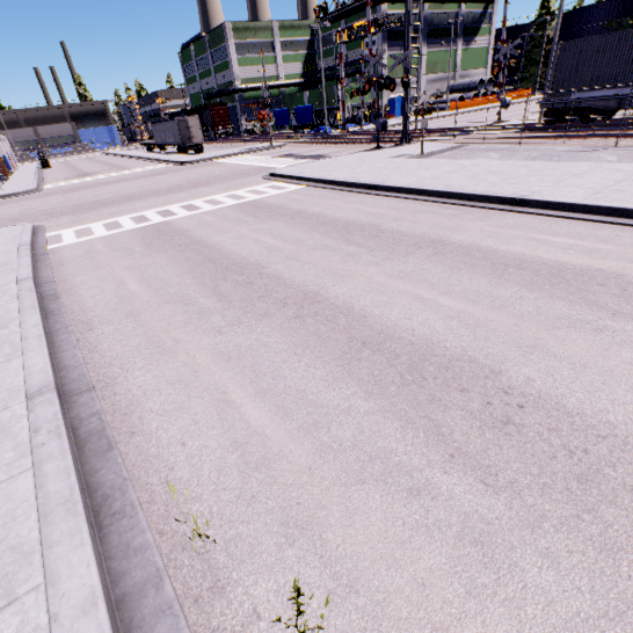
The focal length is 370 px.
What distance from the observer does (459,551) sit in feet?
9.18

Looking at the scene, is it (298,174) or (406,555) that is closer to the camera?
(406,555)

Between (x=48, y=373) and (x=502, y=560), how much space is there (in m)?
5.71

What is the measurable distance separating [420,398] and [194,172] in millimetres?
27724

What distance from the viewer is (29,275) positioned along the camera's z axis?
9038mm

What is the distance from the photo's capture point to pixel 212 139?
64.0 meters

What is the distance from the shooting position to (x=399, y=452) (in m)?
3.66

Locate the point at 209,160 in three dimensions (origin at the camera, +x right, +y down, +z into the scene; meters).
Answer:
(-9.60, -13.82, 33.48)

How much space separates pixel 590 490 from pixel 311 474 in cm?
239

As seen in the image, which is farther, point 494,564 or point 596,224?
point 596,224

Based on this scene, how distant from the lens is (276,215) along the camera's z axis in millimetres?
12959

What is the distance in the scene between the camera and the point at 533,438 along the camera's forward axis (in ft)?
12.0

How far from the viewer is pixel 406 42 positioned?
21.9 m

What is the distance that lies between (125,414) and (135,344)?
1808mm

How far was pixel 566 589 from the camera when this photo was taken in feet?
8.28

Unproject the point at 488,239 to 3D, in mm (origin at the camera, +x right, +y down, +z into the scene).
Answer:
(3891, -1724, 8672)

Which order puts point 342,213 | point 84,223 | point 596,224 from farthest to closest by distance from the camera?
point 84,223, point 342,213, point 596,224

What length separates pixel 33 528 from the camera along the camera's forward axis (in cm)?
297

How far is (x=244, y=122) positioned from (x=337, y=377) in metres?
67.9

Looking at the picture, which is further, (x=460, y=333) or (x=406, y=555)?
(x=460, y=333)

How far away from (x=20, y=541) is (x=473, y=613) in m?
3.52

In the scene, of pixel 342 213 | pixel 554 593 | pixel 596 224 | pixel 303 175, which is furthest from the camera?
pixel 303 175

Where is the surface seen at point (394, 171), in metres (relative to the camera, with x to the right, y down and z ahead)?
(3.34, -6.21, 16.43)
